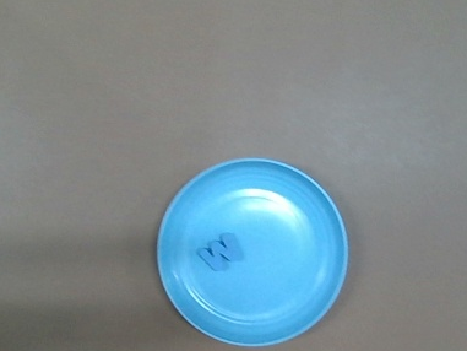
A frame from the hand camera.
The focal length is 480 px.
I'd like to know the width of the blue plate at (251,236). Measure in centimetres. ~19.9 cm.
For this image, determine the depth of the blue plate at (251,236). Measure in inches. ~20.2 in.
